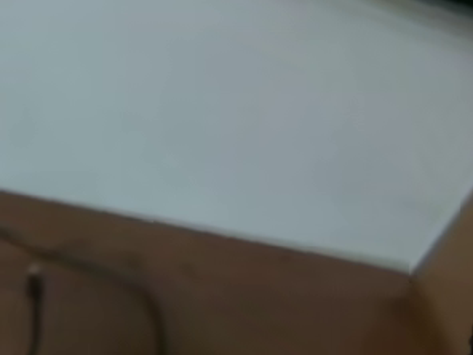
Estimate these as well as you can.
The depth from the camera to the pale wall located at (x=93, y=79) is 587 mm.
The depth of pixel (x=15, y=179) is 651 mm.
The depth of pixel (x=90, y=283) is 600 mm.
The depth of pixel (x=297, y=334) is 662 mm.
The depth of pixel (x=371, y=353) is 684 mm.
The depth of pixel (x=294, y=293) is 722 mm.
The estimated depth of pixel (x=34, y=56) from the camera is 559 mm.
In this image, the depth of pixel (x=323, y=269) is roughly 787 mm.
